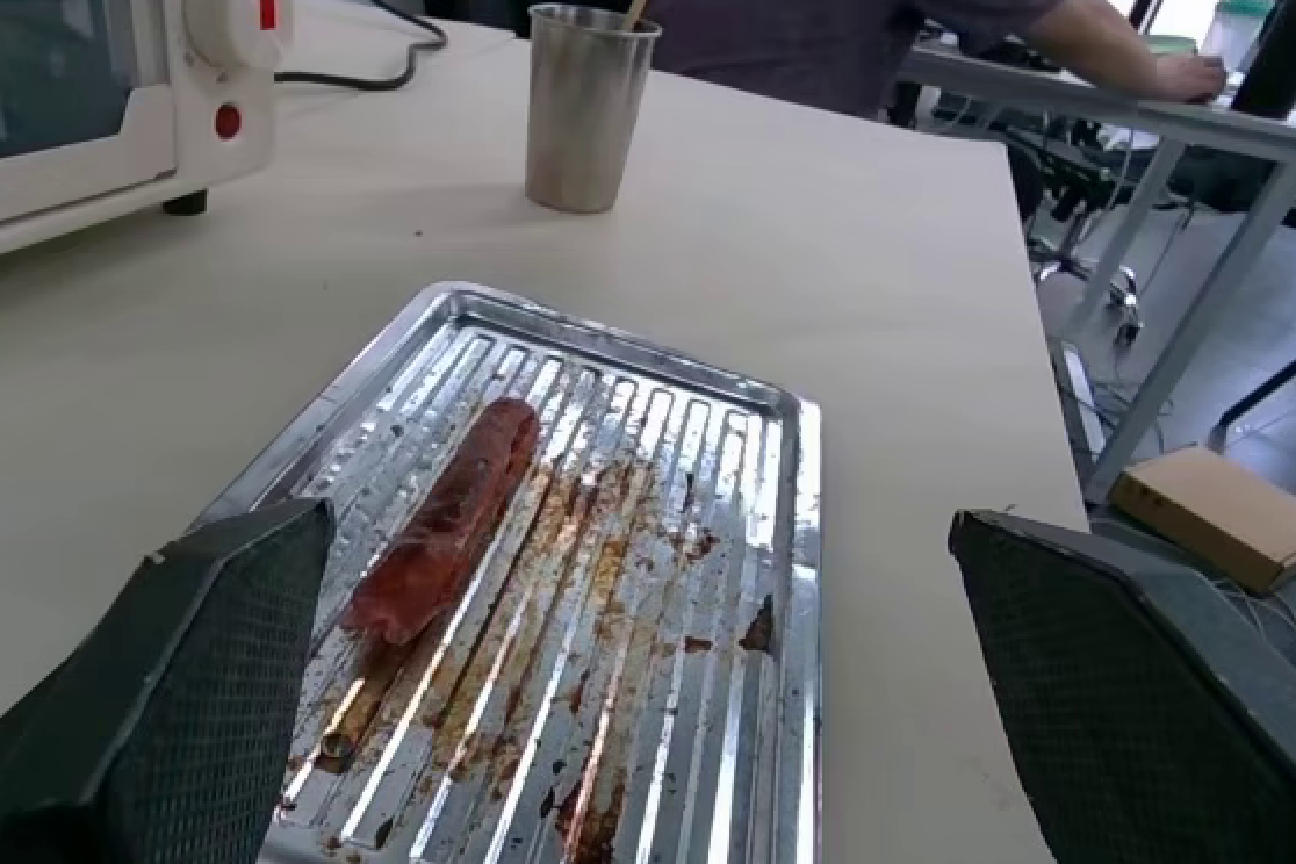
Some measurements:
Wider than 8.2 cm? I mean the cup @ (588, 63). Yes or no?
No
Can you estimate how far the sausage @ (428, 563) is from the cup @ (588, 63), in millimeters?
About 314 mm.
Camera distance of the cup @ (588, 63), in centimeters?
It's roughly 43 cm from the lens.
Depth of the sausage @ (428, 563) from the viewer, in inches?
Around 8 in.
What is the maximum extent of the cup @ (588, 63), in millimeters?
About 102 mm, I think.
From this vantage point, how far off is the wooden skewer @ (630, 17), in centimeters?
It's roughly 45 cm from the lens.
